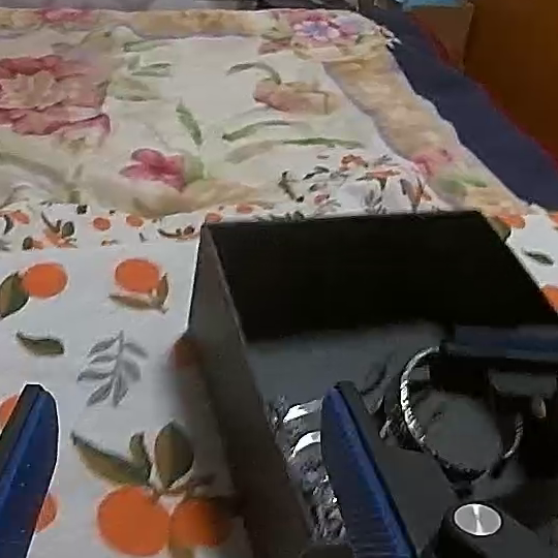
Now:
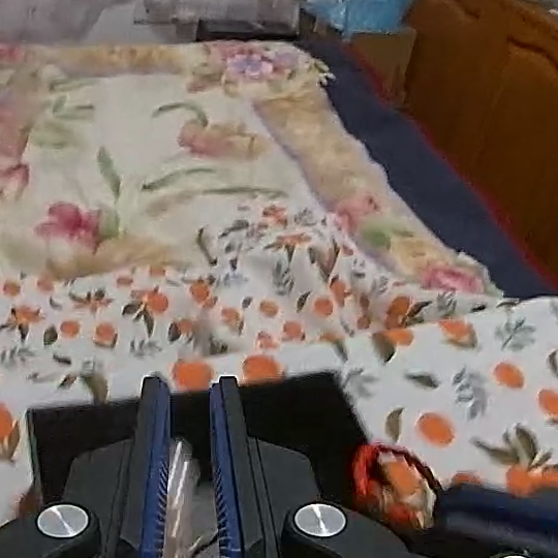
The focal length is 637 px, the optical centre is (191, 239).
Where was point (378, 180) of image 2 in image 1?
[449, 135]
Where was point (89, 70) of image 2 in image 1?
[161, 33]
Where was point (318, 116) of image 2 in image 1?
[387, 77]
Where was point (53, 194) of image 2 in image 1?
[135, 142]
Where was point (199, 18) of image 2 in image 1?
out of view
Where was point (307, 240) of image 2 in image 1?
[396, 174]
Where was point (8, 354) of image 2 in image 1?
hidden
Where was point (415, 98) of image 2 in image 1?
[474, 71]
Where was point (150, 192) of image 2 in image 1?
[230, 141]
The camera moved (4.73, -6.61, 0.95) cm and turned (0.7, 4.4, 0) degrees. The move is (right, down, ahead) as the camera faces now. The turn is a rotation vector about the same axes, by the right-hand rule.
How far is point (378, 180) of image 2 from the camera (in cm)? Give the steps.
In image 1: (449, 135)
Lens distortion: too large to triangulate
Estimated depth ≈ 105.2 cm
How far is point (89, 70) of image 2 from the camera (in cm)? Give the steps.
In image 1: (161, 33)
Lens distortion: too large to triangulate
Estimated depth ≈ 123.1 cm
